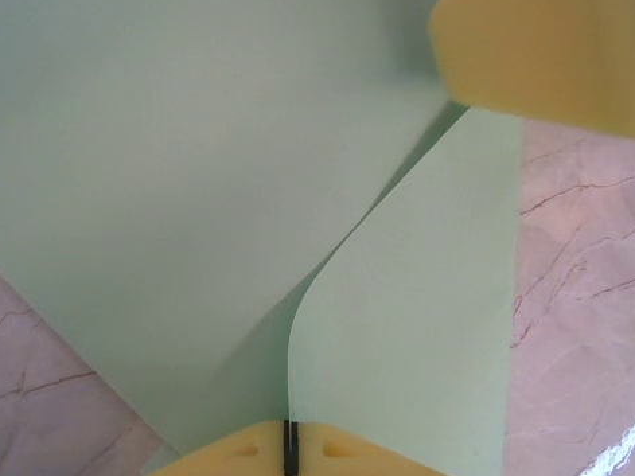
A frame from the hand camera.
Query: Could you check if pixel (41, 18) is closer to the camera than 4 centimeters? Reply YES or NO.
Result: NO
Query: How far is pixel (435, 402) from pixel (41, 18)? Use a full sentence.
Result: The distance from pixel (435, 402) to pixel (41, 18) is 9.8 centimeters.
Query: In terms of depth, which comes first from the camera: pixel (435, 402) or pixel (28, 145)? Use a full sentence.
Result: Of pixel (435, 402) and pixel (28, 145), the shallower in depth is pixel (28, 145).
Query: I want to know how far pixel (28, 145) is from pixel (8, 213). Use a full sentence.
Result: Between pixel (28, 145) and pixel (8, 213), the distance is 1.1 centimeters.
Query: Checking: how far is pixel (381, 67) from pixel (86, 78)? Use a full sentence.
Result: The segment joining pixel (381, 67) and pixel (86, 78) has a length of 5.3 centimeters.
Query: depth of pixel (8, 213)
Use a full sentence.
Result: Pixel (8, 213) appears at a camera distance of 8.0 centimeters.
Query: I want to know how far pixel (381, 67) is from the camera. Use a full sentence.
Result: The distance from the camera to pixel (381, 67) is 10.1 centimeters.
